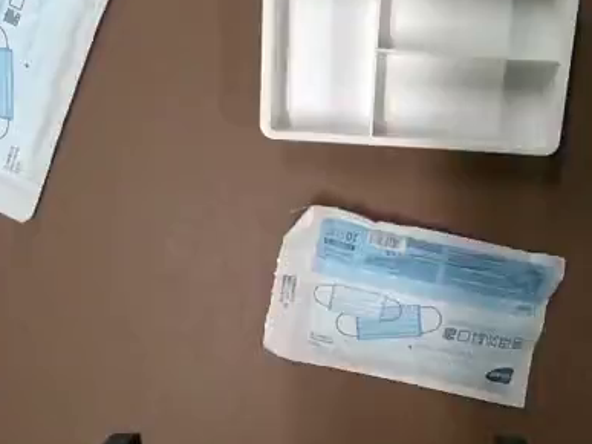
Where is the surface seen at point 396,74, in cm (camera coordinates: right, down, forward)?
(8.3, -12.0, 48.6)

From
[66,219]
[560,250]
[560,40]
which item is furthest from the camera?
[66,219]

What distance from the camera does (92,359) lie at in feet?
1.86

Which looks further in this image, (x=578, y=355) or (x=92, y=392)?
(x=92, y=392)

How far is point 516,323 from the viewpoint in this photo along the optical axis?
0.50 metres

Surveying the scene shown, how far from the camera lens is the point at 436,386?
0.52 meters

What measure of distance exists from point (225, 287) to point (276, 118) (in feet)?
0.52

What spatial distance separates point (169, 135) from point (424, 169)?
0.22m

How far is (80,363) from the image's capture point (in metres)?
0.57

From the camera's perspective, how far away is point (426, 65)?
482 millimetres

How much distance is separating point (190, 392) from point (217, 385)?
0.03 meters

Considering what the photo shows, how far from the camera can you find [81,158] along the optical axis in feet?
1.74

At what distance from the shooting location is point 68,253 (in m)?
0.55

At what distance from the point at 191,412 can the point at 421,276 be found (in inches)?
10.02

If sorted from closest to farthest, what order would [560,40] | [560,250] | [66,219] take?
[560,40], [560,250], [66,219]

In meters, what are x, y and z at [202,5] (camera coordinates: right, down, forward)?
(-0.074, -0.174, 0.496)

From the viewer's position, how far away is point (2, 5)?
0.51m

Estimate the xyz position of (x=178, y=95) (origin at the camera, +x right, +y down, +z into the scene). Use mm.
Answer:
(-97, -105, 512)

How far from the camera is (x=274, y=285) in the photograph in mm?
531

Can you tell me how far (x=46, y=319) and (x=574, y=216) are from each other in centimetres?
48.3

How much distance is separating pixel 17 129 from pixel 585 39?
0.47 metres

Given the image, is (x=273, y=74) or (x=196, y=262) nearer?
(x=273, y=74)

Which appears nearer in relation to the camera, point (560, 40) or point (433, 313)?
point (560, 40)
